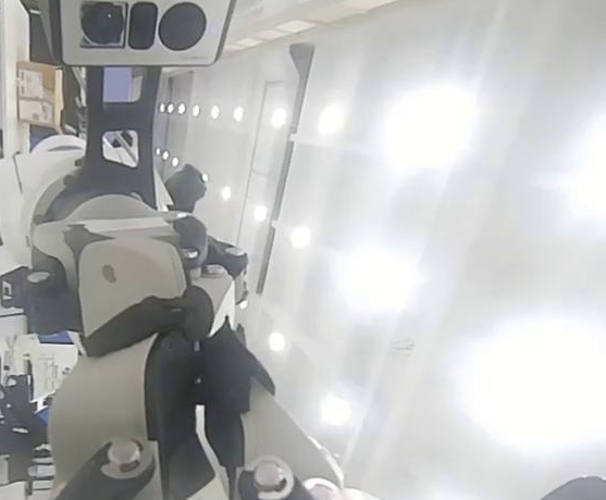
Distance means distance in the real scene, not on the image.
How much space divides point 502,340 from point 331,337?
7.138ft

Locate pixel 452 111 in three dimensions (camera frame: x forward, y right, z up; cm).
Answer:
(630.0, 153.6, 140.5)

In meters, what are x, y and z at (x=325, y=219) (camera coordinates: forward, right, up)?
(7.184, 0.238, 0.337)

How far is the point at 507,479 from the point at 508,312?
1647 mm

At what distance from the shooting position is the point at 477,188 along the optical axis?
19.273ft

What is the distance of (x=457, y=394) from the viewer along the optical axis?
17.721ft

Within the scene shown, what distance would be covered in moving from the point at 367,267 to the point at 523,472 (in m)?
2.89

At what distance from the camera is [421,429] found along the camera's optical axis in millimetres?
5583

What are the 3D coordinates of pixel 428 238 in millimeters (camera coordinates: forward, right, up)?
(6109, 1347, 30)

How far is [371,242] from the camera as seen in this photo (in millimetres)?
6602

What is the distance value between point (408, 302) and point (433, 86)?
8.190 ft

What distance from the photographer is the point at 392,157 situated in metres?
6.67

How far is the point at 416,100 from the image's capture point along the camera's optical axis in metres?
6.67

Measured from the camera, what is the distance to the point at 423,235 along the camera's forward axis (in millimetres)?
6152

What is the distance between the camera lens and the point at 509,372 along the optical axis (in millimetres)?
5126

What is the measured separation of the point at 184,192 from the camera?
274.5 centimetres
